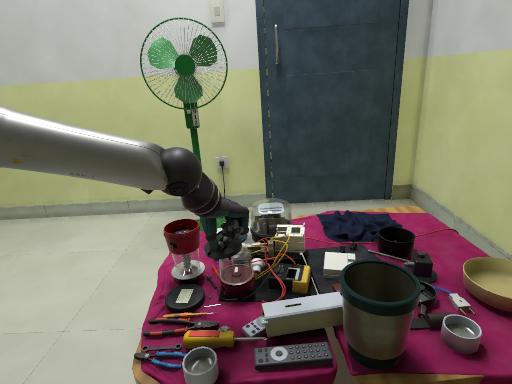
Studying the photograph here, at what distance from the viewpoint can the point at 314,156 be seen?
2110mm

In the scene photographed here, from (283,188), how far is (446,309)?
1554mm

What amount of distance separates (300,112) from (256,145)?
13.72 inches

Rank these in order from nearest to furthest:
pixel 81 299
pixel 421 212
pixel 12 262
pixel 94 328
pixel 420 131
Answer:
pixel 421 212, pixel 94 328, pixel 81 299, pixel 12 262, pixel 420 131

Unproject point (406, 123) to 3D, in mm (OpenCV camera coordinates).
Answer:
(954, -434, 2030)

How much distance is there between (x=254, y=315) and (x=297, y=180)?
4.992 ft

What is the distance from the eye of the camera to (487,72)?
1393 mm

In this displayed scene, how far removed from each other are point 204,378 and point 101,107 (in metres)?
1.93

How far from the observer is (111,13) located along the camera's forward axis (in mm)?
1843

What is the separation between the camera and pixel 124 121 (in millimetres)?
2057

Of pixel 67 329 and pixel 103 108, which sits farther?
pixel 103 108

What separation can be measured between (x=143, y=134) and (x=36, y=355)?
1.35 meters

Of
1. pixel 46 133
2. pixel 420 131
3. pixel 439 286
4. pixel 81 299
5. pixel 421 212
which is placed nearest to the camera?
pixel 46 133

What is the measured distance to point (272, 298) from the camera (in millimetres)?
769

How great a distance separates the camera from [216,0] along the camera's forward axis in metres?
1.80

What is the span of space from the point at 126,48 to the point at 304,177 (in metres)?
1.36

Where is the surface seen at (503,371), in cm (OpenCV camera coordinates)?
(41.6, 30.2, 53.9)

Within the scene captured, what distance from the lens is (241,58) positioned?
1914mm

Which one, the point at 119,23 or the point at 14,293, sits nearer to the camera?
the point at 14,293

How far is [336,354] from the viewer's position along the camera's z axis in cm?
104.5

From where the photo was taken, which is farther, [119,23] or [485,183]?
[119,23]

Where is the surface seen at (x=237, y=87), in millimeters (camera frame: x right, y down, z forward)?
(-114, -643, 1972)

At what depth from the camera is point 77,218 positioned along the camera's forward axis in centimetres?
224.7
